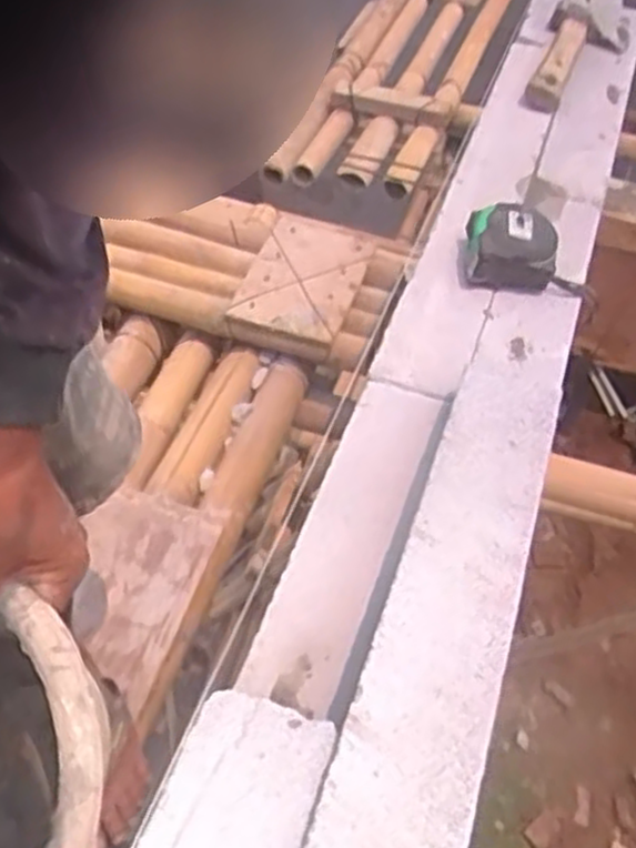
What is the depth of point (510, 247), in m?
0.741
